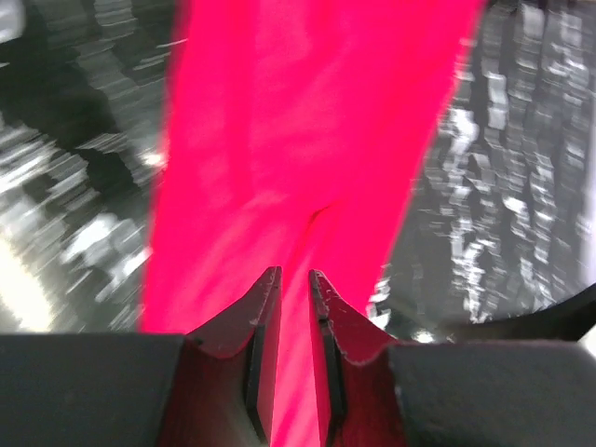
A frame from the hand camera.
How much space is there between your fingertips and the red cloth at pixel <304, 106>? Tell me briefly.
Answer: The red cloth at pixel <304, 106> is 0.14 m away.
